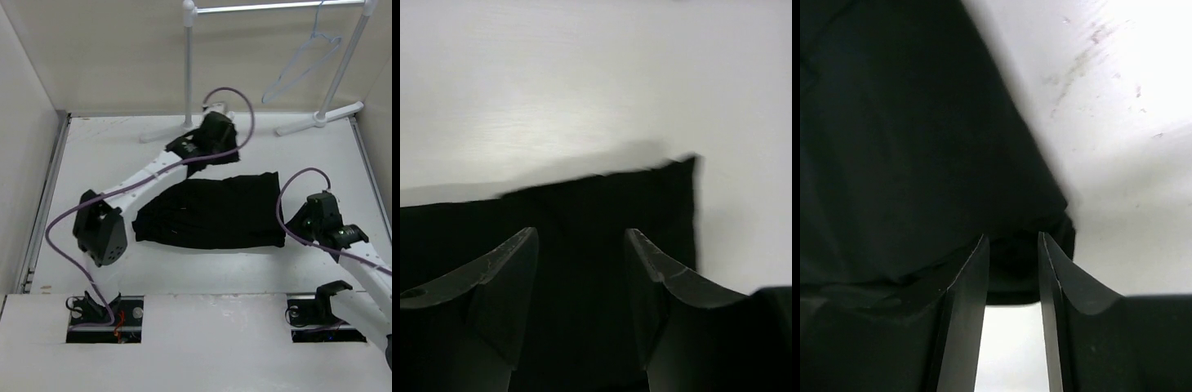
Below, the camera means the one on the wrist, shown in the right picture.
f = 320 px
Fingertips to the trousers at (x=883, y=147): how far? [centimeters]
approximately 13.4 centimeters
